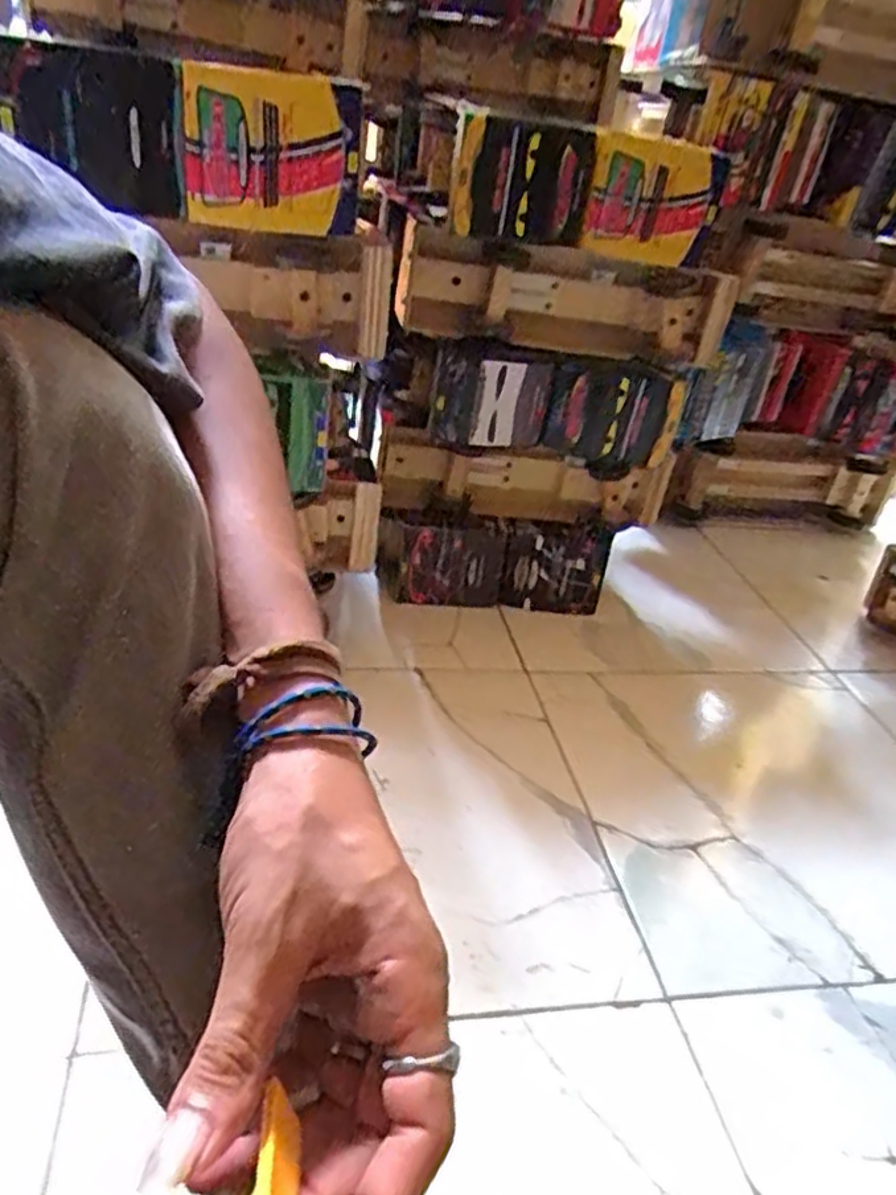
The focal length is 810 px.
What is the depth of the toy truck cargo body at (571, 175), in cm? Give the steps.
Edge pixels: (449, 165), (717, 212)
Actual size ≈ 27.5 cm
Size in the image = √((717 - 449)² + (212 - 165)²) = 272 px
Depth = focal length · actual size / size in the image = 810 · 27.5 / 272 = 81.9 cm
